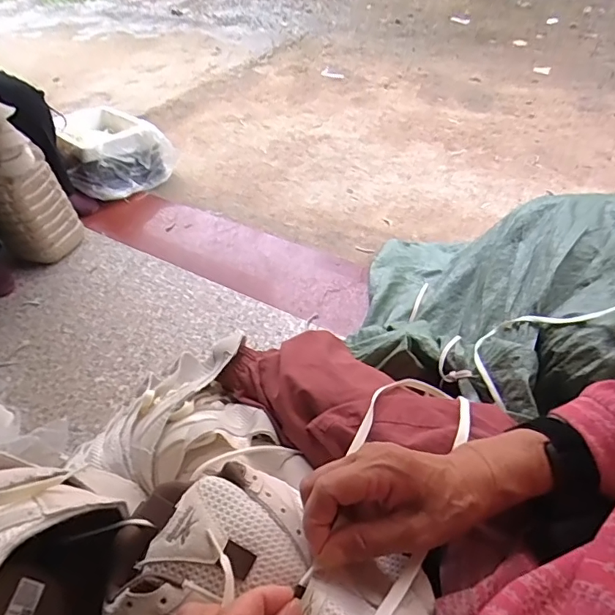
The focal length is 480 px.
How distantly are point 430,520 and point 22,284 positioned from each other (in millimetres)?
1341

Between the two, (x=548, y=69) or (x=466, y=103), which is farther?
(x=548, y=69)

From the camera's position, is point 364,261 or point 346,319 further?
point 364,261

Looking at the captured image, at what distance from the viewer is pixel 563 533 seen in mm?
324

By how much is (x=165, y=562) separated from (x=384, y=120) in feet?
6.579

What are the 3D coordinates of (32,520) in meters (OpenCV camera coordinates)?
(-0.151, 0.117, 0.266)

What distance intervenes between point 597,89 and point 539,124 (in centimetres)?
51.1

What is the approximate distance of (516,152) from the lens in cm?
171.6

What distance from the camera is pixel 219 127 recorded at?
201.1cm

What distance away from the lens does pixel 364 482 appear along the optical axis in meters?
0.288

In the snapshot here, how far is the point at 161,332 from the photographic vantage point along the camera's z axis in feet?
3.700

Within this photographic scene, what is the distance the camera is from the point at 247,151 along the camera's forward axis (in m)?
1.834

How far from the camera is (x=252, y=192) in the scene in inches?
62.36

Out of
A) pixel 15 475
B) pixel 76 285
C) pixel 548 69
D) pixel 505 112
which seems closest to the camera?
pixel 15 475

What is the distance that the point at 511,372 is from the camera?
69.8 centimetres

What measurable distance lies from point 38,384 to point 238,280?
0.512 metres

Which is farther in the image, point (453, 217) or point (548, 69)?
point (548, 69)

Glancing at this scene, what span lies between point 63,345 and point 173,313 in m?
0.267

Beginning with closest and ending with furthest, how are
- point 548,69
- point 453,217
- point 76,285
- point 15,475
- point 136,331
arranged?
point 15,475 → point 136,331 → point 76,285 → point 453,217 → point 548,69

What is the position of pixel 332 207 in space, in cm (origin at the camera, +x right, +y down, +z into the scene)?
(7.9, -30.9, 147.2)

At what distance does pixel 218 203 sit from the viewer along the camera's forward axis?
1.526 meters

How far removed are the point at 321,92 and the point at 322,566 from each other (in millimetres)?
2261

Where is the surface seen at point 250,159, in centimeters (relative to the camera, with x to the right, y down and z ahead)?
(-21.4, -55.3, 178.8)
